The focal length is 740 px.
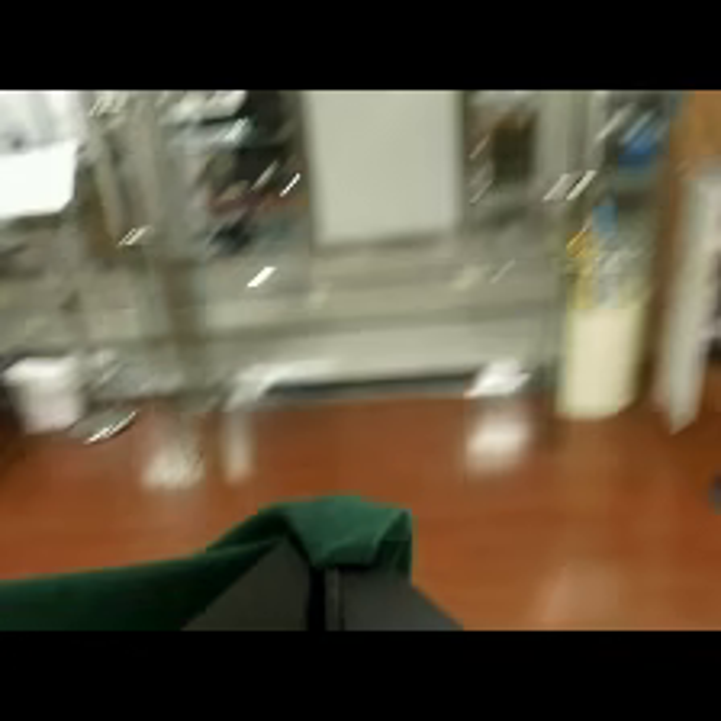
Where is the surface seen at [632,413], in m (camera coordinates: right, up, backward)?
(0.581, -0.021, -1.343)

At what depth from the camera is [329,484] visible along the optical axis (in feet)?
4.052

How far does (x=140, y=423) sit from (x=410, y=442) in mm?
550

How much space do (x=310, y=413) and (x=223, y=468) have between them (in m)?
0.230

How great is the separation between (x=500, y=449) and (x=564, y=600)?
37.2cm

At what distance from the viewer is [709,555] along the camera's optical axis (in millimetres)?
1007

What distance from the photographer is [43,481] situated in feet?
4.377

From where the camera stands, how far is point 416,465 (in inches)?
49.77

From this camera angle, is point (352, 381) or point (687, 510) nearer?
point (687, 510)

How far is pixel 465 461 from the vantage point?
49.56 inches

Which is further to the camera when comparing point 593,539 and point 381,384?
point 381,384

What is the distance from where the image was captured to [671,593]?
950 mm

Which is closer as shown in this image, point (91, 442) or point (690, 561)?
point (690, 561)

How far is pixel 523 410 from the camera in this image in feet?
4.567

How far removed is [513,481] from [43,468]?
2.774 feet

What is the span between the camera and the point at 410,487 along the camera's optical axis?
1207mm

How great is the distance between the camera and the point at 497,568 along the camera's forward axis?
1023 mm

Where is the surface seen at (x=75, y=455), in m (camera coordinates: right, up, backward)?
(-0.451, -0.102, -1.404)

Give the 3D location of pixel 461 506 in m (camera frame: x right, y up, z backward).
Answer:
(0.233, -0.164, -1.151)

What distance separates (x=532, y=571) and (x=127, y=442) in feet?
2.601

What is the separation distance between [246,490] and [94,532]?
25.1cm
